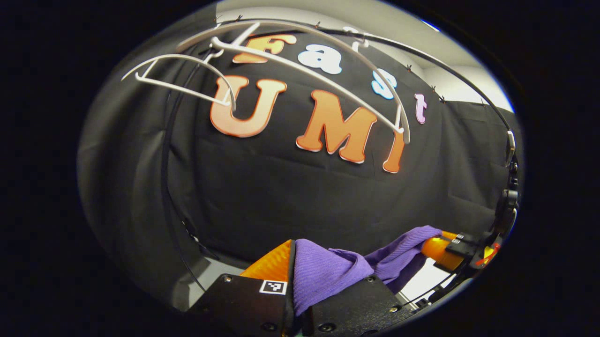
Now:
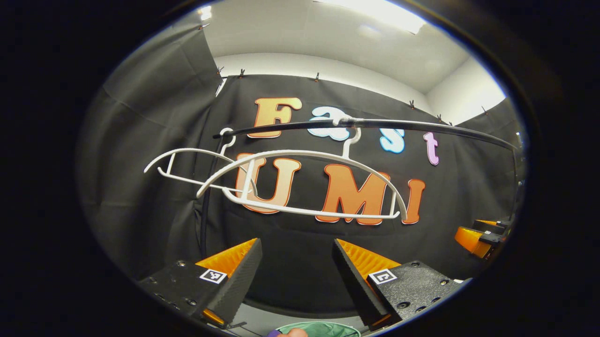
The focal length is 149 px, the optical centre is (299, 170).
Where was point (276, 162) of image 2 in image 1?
[260, 82]
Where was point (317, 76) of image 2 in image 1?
[317, 23]
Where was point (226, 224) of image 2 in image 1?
[196, 153]
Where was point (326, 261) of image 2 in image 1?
[303, 197]
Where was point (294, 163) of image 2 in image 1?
[279, 84]
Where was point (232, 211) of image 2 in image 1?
[204, 138]
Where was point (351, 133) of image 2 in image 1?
[343, 70]
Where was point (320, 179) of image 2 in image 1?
[305, 104]
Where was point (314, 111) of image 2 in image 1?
[308, 47]
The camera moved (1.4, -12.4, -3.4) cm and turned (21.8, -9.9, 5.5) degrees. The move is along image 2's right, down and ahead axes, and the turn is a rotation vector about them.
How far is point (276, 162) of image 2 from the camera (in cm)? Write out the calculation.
Match in image 1: (260, 82)
Lens distortion: too large to triangulate
Estimated depth ≈ 65.0 cm
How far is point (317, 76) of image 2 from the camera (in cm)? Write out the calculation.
Match in image 1: (317, 23)
Lens distortion: too large to triangulate
Estimated depth ≈ 81.2 cm
